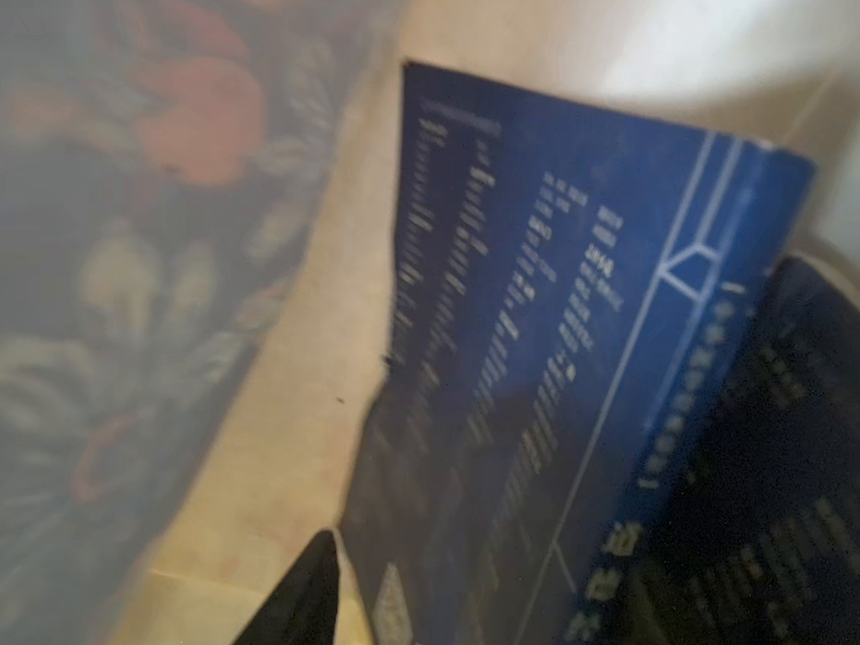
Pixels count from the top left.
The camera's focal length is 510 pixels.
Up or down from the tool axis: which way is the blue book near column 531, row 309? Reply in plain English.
To aim directly at the blue book near column 531, row 309, the end effector must shift, in its own frame, up.
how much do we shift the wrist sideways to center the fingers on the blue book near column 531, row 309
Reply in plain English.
Seen from the wrist camera, the blue book near column 531, row 309 is offset from the fingertips by 1.1 cm right.
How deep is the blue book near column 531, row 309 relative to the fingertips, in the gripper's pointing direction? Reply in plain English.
Ignoring sideways offset, the blue book near column 531, row 309 is ahead of the fingertips along the gripper's pointing direction by 2.5 cm.
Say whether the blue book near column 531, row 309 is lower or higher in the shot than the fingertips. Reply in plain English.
In the shot, the blue book near column 531, row 309 appears higher than the fingertips.
